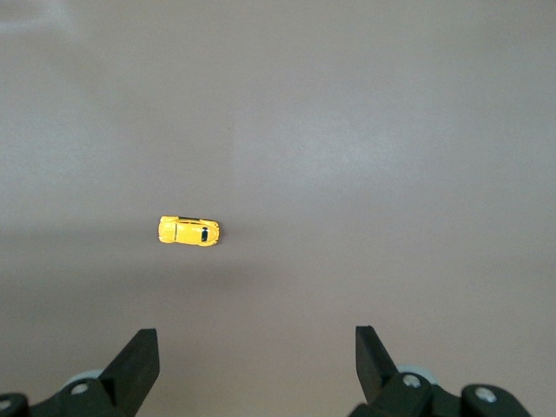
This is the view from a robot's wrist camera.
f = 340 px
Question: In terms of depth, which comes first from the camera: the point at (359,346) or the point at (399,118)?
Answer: The point at (359,346).

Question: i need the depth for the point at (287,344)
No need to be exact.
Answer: 62 cm.

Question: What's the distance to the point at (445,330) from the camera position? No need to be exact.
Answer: 61 cm.

